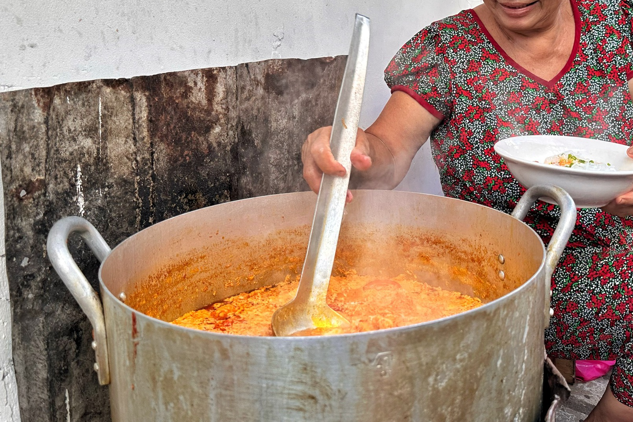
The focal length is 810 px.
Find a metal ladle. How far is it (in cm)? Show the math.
Pixel: (329, 205)
Endpoints: (303, 333), (365, 17)
Size in pixels = √((365 − 303)² + (333 − 17)²) = 322 px
Real size ≈ 35.7 cm
Distance = focal length × real size / size in pixels = 810 × 35.7 / 322 = 89.8 cm
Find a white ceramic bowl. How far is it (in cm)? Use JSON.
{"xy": [574, 178], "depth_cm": 97.9}
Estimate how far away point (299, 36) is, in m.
1.256
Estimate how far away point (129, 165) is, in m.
0.985
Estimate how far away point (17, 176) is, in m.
0.863
